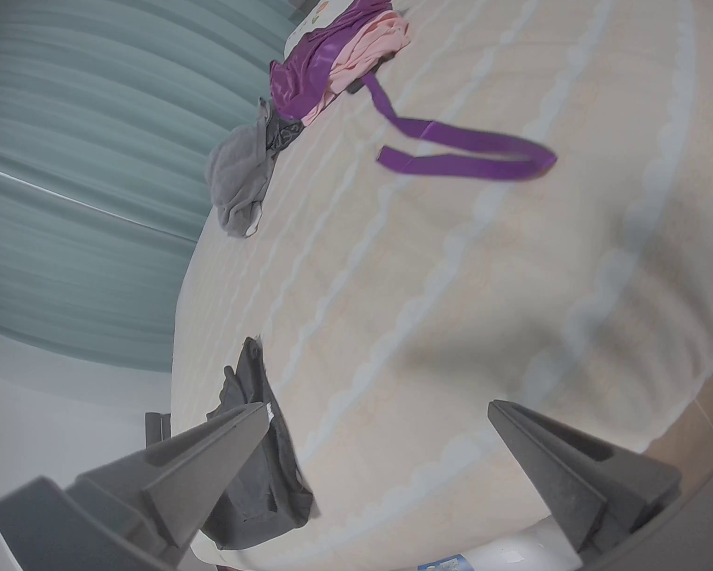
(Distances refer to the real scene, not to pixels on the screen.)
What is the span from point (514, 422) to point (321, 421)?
158mm

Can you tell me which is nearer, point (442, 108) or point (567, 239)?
point (567, 239)

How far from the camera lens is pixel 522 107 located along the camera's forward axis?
0.117 metres

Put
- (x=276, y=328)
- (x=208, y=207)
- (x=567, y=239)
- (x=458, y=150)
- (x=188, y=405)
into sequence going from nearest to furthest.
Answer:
(x=567, y=239)
(x=458, y=150)
(x=276, y=328)
(x=188, y=405)
(x=208, y=207)

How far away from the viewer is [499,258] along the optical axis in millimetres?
114

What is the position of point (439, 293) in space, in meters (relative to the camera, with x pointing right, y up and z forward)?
(0.048, -0.005, 0.135)

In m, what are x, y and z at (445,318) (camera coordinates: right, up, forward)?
(0.050, -0.019, 0.129)

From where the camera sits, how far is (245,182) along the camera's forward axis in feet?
1.420

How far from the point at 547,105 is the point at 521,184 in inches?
2.55

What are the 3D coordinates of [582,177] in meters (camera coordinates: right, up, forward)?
(0.114, 0.055, 0.087)

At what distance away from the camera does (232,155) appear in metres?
0.424

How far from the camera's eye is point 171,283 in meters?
1.650

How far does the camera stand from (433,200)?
0.155 metres

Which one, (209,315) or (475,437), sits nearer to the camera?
(475,437)

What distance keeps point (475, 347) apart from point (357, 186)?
0.177m

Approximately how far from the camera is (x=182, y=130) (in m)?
1.091

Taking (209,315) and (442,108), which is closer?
(442,108)

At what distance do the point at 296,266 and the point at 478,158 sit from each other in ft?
0.680

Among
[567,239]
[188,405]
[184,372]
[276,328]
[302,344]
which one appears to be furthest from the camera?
[184,372]

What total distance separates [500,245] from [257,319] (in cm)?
30.0

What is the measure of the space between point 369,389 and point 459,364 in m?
0.067

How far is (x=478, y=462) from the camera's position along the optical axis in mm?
96

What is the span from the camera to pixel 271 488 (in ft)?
0.578
